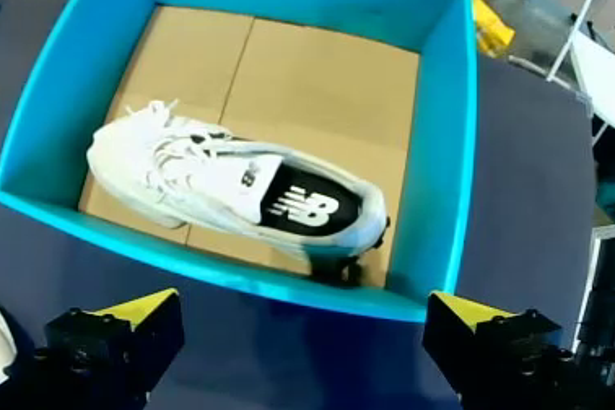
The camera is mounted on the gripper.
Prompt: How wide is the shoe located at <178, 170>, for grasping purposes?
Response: 0.069 metres

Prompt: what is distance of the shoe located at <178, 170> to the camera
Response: 0.259 metres

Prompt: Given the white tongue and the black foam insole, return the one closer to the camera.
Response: the white tongue

